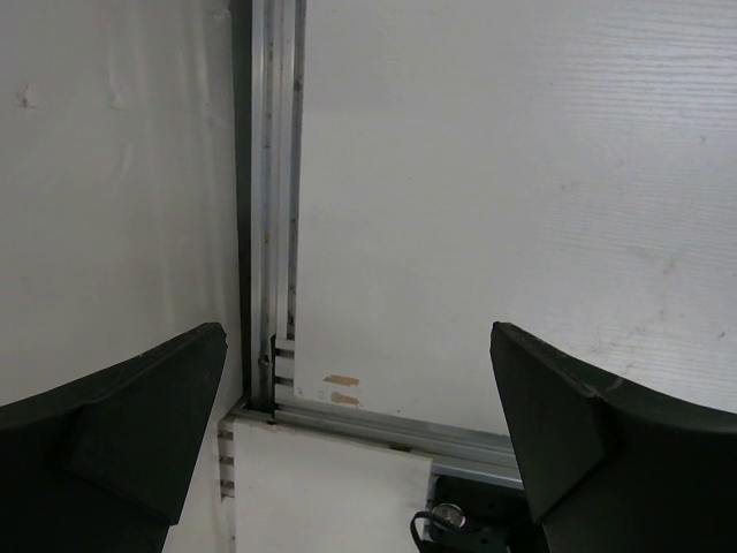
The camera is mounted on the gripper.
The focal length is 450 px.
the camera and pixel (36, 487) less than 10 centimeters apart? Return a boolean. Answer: true
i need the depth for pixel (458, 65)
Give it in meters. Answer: approximately 0.313 meters
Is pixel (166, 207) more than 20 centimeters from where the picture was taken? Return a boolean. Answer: true
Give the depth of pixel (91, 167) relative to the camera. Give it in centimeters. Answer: approximately 26.2 centimeters
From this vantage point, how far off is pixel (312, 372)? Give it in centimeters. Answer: approximately 40.4 centimeters
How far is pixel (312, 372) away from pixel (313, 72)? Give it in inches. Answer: approximately 9.8 inches
